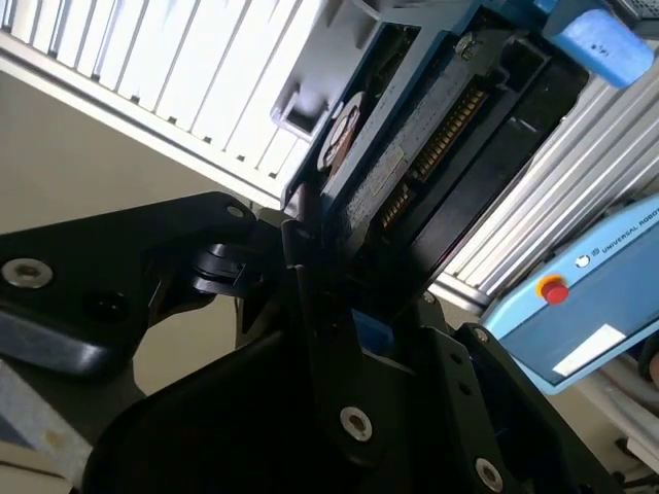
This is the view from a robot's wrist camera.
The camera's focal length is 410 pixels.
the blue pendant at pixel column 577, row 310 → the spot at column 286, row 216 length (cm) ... 55.1
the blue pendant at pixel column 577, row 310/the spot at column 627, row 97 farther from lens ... blue pendant at pixel column 577, row 310
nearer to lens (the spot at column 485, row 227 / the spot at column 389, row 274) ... spot at column 389, row 274
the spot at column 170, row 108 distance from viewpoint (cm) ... 42.3
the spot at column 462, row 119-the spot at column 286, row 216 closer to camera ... spot at column 462, row 119
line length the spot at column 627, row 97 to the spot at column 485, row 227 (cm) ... 20.2
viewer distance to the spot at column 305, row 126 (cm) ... 42.3
